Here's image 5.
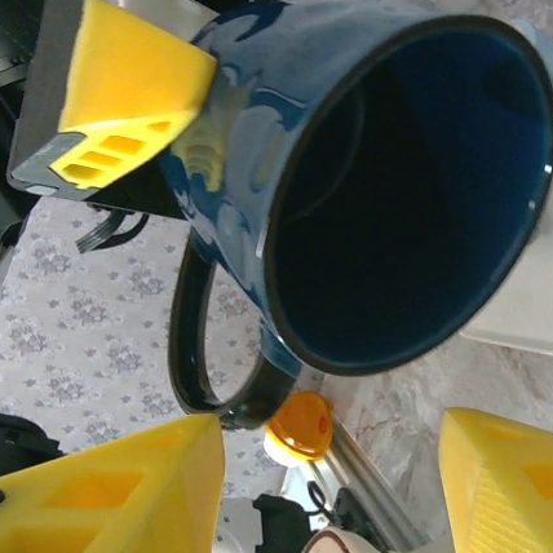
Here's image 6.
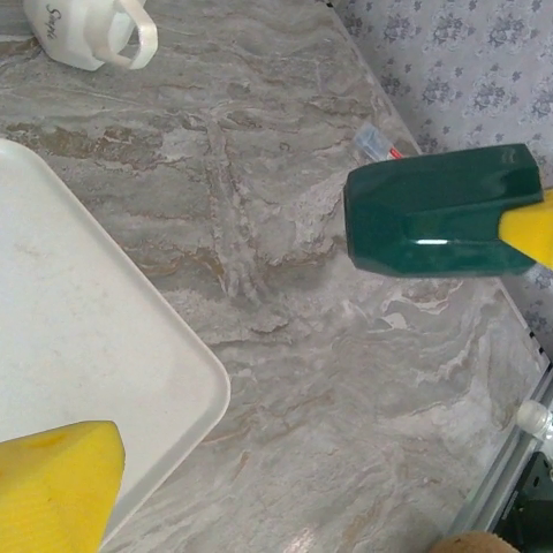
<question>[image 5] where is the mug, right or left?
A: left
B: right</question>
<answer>B</answer>
